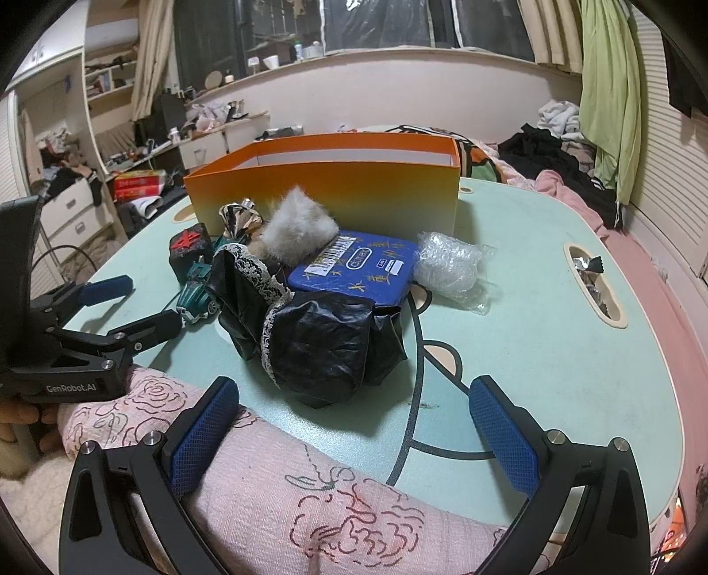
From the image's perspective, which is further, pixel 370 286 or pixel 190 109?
pixel 190 109

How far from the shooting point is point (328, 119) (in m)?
1.290

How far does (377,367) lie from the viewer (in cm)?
10.5

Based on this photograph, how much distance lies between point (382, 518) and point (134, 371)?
128 mm

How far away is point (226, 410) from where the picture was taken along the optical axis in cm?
9.1

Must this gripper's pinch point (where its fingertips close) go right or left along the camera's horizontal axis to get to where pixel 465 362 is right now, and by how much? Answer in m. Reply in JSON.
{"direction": "right", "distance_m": 0.054}

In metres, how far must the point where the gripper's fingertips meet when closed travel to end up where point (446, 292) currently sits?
0.070

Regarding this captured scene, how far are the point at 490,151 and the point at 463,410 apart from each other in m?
1.034

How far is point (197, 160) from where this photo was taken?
121.7cm

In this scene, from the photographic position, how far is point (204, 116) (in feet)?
4.208

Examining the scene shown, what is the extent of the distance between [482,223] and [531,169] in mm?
826

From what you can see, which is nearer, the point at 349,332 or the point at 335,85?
the point at 349,332

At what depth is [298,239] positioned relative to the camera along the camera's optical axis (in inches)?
6.01

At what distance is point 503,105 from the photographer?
3.084 ft

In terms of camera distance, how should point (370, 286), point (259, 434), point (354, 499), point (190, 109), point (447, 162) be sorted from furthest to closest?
point (190, 109), point (447, 162), point (370, 286), point (259, 434), point (354, 499)

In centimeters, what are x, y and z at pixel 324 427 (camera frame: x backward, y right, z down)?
(-10.8, -1.3, 5.4)

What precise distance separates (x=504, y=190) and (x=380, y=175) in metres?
0.229

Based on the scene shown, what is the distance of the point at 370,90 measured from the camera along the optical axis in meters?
1.116

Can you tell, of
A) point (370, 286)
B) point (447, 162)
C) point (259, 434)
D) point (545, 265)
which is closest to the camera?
point (259, 434)

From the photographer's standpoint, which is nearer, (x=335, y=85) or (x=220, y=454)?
(x=220, y=454)

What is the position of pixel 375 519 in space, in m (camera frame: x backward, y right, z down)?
(-0.063, 0.006, 0.066)

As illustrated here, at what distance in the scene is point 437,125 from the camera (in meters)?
1.145

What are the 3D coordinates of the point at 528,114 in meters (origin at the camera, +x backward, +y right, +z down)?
(-0.913, 0.871, -0.931)

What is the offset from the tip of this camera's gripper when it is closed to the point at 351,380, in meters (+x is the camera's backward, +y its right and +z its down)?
(0.036, -0.002, -0.008)

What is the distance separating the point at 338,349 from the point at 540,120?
1.512 meters

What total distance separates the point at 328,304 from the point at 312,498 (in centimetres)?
6.9

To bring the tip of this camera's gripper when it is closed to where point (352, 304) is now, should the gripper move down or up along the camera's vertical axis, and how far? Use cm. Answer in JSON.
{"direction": "up", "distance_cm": 3.5}
